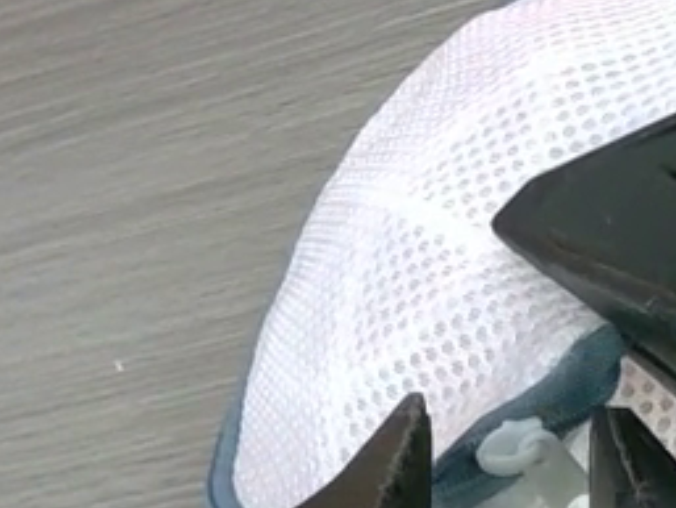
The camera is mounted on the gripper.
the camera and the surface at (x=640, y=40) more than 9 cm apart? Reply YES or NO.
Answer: YES
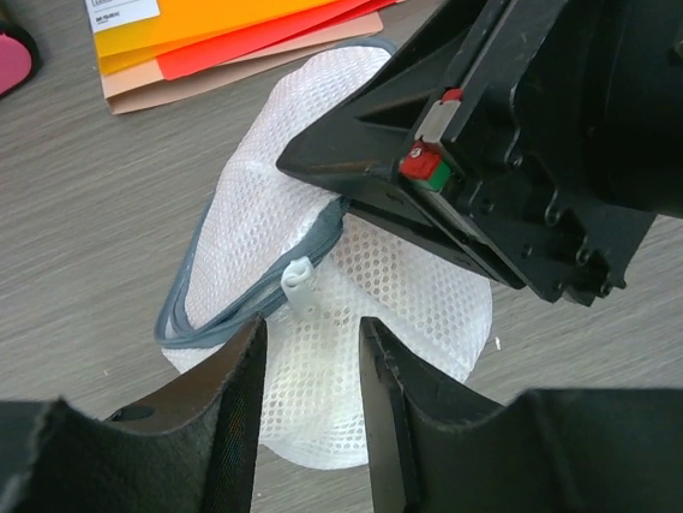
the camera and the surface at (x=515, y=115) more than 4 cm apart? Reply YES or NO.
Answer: YES
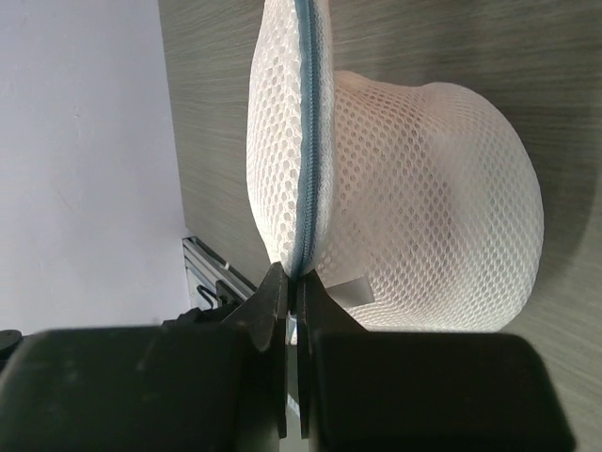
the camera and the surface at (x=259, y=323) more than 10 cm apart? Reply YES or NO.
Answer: NO
